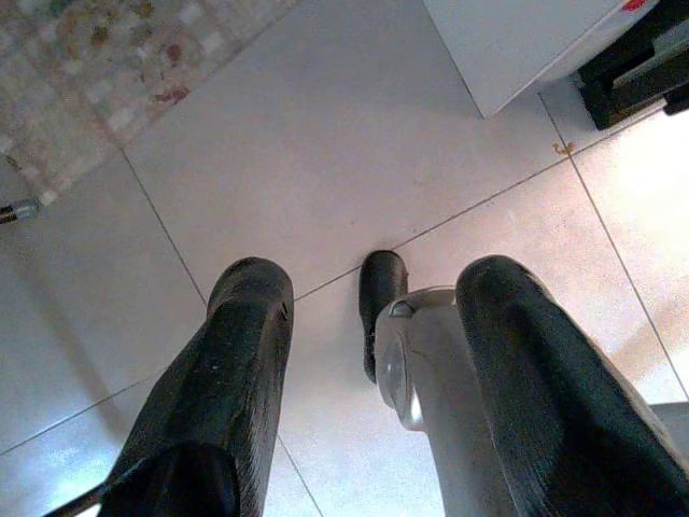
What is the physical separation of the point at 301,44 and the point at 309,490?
2.158ft

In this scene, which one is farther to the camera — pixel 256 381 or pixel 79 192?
pixel 79 192

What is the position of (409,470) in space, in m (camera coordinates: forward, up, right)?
(0.655, -0.321, 0.095)

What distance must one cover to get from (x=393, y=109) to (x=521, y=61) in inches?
7.88

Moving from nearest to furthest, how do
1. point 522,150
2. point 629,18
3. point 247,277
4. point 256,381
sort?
point 256,381 → point 247,277 → point 629,18 → point 522,150

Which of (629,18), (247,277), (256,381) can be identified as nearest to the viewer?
(256,381)

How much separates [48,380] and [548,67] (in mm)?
787

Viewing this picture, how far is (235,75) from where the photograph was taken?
0.621 metres

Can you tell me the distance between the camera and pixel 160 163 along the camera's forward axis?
0.635 meters

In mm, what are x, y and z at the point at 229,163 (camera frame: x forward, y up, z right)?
(629, 136, -168)

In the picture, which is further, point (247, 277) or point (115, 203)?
point (115, 203)

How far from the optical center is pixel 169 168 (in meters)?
0.635

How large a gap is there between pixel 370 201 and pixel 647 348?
1.508 ft

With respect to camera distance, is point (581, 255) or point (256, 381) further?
point (581, 255)

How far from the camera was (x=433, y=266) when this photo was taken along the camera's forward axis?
2.057ft

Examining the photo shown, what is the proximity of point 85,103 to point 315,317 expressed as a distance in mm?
458

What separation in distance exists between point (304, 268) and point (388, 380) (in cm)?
27.6

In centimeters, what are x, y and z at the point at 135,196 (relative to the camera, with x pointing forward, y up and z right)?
(64.0, 9.0, -31.1)

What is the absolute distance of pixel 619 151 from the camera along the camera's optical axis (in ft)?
2.007

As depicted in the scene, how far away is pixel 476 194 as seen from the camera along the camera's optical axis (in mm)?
619

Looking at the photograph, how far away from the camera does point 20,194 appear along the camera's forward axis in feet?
2.115

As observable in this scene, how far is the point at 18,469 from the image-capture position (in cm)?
68.0

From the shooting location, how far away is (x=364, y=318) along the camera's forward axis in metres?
0.621
